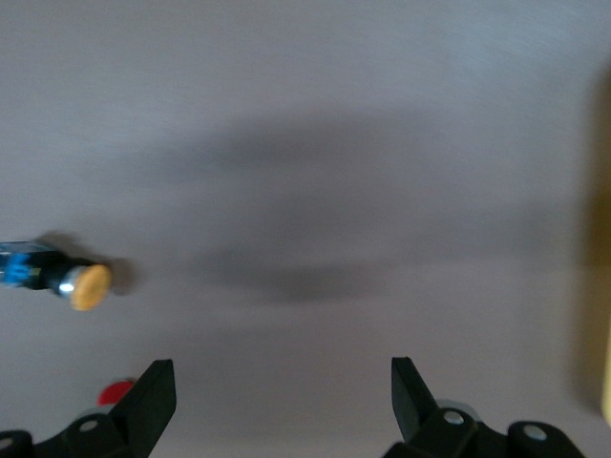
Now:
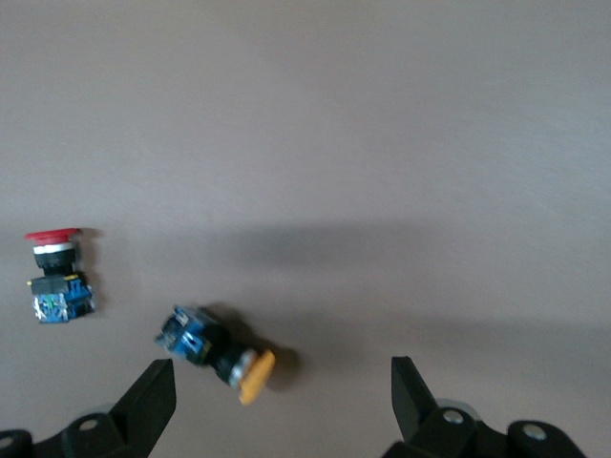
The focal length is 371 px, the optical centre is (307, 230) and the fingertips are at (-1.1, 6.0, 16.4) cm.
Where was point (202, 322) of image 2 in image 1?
[29, 252]
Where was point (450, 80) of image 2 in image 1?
out of view
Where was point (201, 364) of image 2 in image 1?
[37, 288]
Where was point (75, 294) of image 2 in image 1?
out of view
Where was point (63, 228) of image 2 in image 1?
out of view
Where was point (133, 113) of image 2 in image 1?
out of view
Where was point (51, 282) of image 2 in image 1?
out of view
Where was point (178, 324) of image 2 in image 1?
[3, 259]
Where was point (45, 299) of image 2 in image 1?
out of view
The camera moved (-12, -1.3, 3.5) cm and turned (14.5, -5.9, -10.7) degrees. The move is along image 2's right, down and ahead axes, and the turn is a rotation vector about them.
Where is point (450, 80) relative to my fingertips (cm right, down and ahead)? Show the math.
In image 1: out of view, so can't triangulate
Depth ≈ 22.8 cm
Right of the camera = (x - centre x) × depth / focal length = (450 - 307) × 22.8 / 371 = 8.8 cm
Down from the camera = (y - centre y) × depth / focal length = (80 - 230) × 22.8 / 371 = -9.2 cm
Offset = (right, down, depth) - fingertips = (8.8, -9.2, 22.8) - (-1.1, 6.0, 16.4) = (9.9, -15.2, 6.4) cm
Between the fingers? no
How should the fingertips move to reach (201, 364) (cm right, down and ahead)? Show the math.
In image 1: (37, 288)
Lens distortion: small
With the camera's turn undone = (37, 288) rotated by (-14.5, 5.9, 10.7) degrees = (64, 333)
Disparity in x = 64 - 201 = -137 px
Pixels from centre = 64 - 307 = -243 px
Depth = (focal length × move right - pixels from centre × move ahead) / disparity = (371 × (-12) - (-243) × 3.5) / (-137) = (-4452 - (-850.5)) / (-137) = -3601.5 / (-137) = 26.3 cm
Right of the camera = (x - centre x) × depth / focal length = (201 - 307) × 26.3 / 371 = -7.5 cm
Down from the camera = (y - centre y) × depth / focal length = (364 - 230) × 26.3 / 371 = 9.5 cm
Offset = (right, down, depth) - fingertips = (-7.5, 9.5, 26.3) - (-1.1, 6.0, 16.4) = (-6.4, 3.5, 9.9) cm
Between the fingers? no
